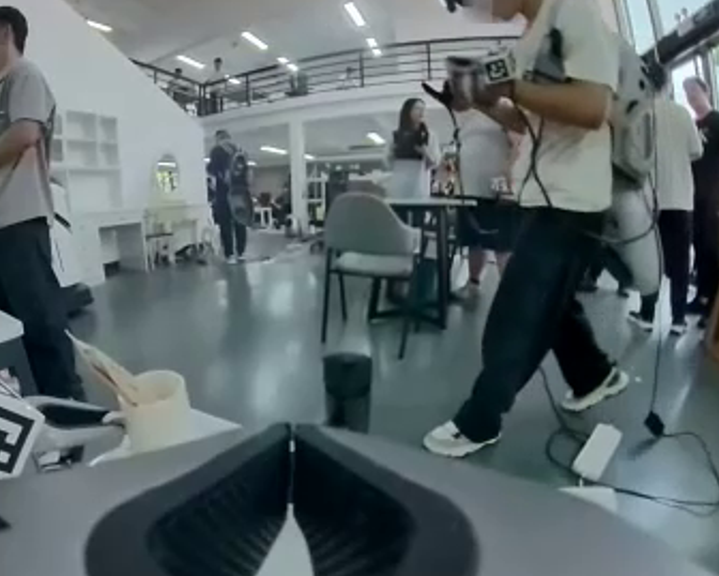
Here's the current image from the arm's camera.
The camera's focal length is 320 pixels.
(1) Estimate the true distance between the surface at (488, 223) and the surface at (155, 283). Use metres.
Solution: 2.97 m
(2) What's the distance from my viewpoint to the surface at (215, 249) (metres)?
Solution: 4.34 m
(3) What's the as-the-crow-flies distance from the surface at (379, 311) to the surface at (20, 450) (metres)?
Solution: 1.97 m
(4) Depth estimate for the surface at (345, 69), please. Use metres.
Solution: 5.45 m
